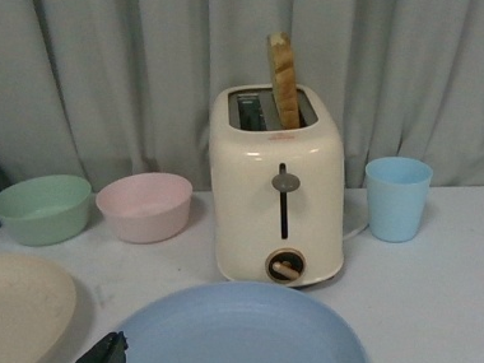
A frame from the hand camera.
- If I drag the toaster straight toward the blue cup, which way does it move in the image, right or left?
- right
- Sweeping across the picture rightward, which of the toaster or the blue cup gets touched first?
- the toaster
